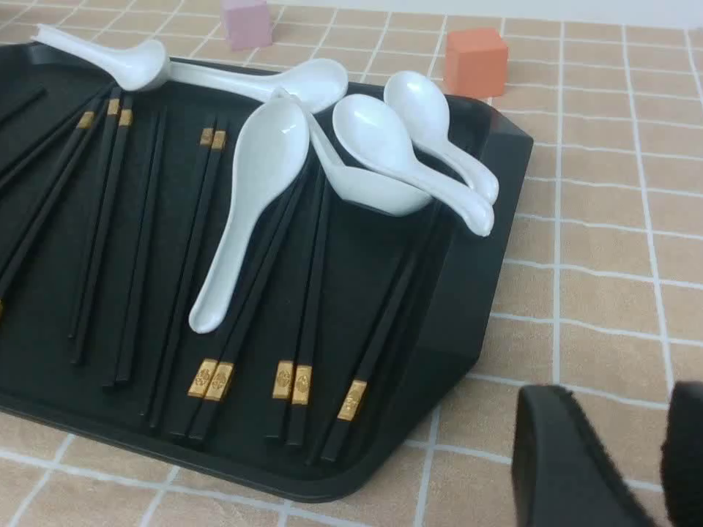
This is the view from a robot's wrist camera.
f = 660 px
### Estimate how far from the lens the spot at pixel column 559, row 300 is.
32.3 cm

### What is the distance between the camera and the spot at pixel column 2, row 472?
27.7 cm

### Is the spot at pixel column 657, row 148 more in the foreground than the spot at pixel column 479, row 319?
No

### Which of the spot at pixel column 283, row 408 and the spot at pixel column 608, row 134 is at the front, depth-wise?
The spot at pixel column 283, row 408

### So how far away from us is the spot at pixel column 256, row 131 in this picture?
39.6 cm

